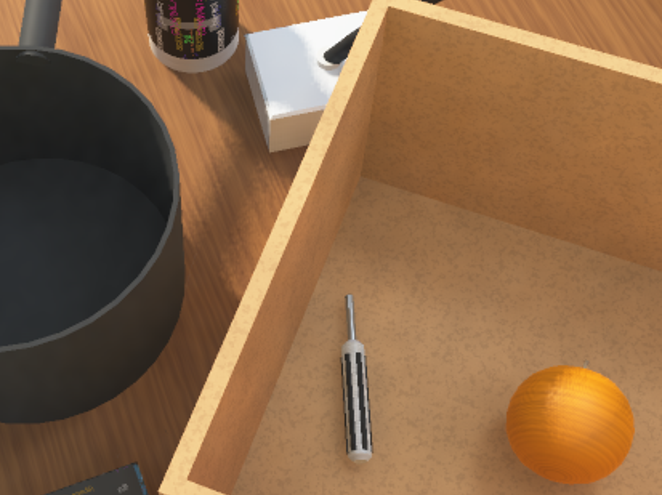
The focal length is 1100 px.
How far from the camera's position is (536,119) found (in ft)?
2.10

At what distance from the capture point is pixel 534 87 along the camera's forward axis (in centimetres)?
61.8

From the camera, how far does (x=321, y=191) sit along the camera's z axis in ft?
1.92

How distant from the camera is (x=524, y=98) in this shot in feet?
2.06

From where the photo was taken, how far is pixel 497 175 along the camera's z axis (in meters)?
0.70

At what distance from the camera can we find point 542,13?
2.716ft

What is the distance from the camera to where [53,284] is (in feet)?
2.27

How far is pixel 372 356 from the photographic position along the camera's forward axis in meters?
0.68

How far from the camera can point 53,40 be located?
65.5cm
